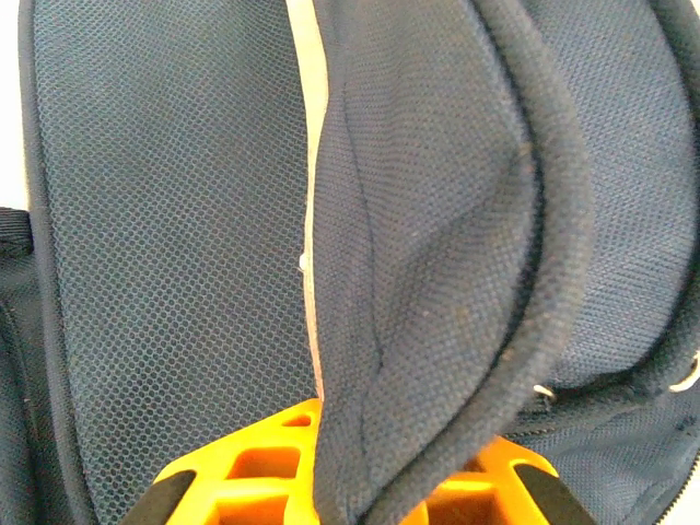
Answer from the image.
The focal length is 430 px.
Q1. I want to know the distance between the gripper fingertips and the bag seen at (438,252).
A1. about 5.2cm

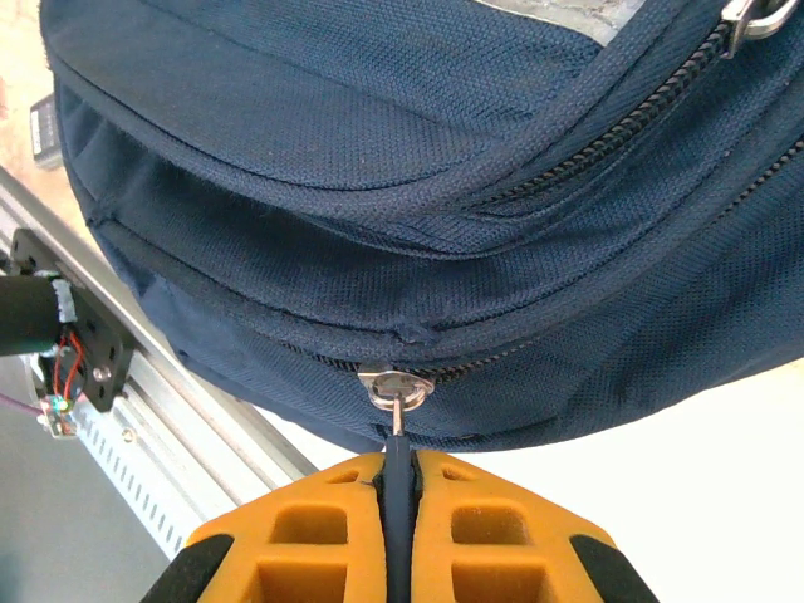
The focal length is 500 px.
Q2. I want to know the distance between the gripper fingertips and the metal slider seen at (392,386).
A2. about 2.2cm

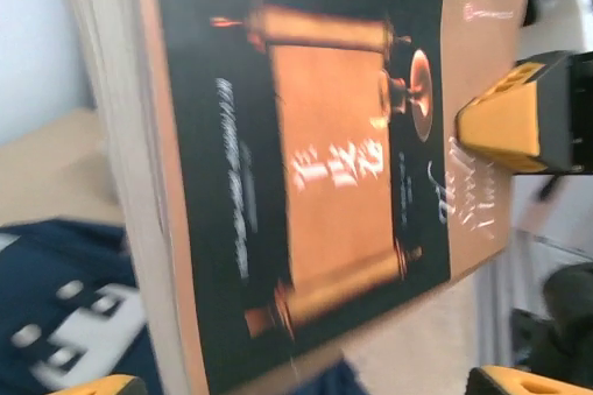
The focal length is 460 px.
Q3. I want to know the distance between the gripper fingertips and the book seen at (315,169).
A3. about 8.5cm

